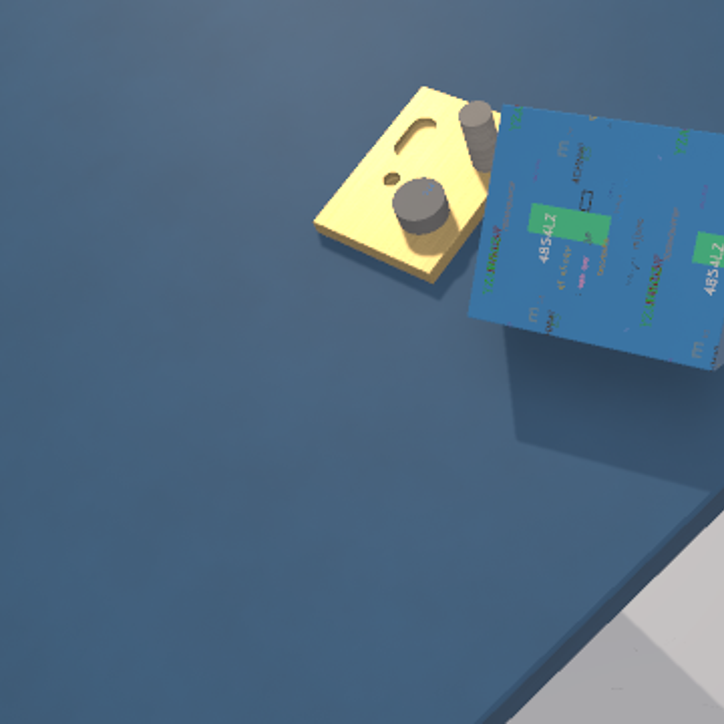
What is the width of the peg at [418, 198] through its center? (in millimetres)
29 millimetres

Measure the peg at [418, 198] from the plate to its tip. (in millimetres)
12 millimetres

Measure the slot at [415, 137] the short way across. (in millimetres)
17 millimetres

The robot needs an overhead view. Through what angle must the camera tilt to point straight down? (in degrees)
35°

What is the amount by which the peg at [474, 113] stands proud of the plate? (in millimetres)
37 millimetres

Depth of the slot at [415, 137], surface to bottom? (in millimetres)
4 millimetres

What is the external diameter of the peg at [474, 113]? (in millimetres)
18 millimetres

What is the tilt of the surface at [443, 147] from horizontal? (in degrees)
1°

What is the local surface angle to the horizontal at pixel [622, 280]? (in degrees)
38°

